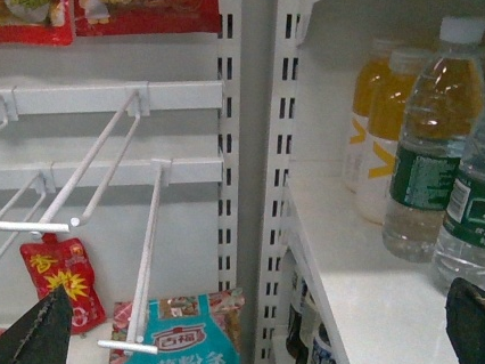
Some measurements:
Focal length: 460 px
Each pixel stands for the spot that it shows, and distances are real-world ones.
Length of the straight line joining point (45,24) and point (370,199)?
38.1 cm
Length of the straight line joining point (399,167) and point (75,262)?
44.3 cm
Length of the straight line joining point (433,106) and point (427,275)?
15.8 cm
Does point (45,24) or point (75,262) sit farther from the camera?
point (75,262)
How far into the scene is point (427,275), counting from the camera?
43.7 cm
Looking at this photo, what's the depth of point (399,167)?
42.7 cm
